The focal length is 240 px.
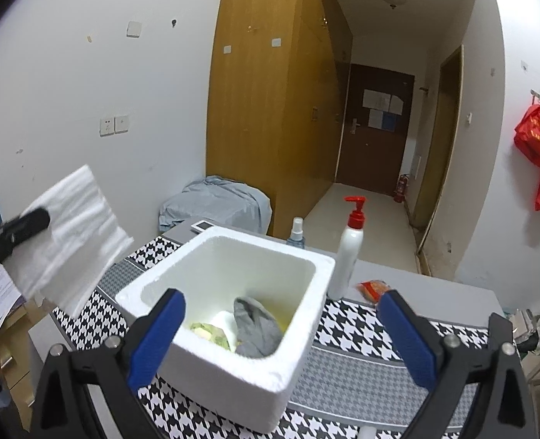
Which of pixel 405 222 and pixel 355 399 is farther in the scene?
pixel 405 222

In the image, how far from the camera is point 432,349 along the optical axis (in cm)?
5.7

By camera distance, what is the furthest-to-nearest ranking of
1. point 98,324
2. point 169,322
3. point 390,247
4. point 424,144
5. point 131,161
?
point 424,144 → point 390,247 → point 131,161 → point 98,324 → point 169,322

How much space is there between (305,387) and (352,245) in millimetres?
237

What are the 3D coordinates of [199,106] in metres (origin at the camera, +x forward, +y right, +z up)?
(1.454, -0.492, 0.778)

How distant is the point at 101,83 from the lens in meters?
0.765

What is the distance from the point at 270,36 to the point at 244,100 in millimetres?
478

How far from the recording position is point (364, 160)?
354.8 centimetres

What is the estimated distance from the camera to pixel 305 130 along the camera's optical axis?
5.880 ft

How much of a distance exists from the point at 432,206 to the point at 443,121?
1.004m

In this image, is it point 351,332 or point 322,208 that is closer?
point 351,332

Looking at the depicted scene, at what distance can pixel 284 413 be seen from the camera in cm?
22.4

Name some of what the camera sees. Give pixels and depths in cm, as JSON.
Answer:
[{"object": "small spray bottle", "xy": [296, 230], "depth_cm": 44.5}, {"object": "grey sock", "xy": [258, 332], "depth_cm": 28.5}, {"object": "foam box", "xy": [281, 376], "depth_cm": 13.4}, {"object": "red-capped pump bottle", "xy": [351, 250], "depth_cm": 37.7}]

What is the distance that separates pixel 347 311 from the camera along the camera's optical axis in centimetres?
39.8

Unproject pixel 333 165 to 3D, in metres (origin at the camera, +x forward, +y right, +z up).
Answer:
(3.497, 0.983, 0.847)

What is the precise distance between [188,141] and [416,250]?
225.3 cm

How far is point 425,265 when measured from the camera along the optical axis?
1651 mm

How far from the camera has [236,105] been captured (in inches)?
56.74
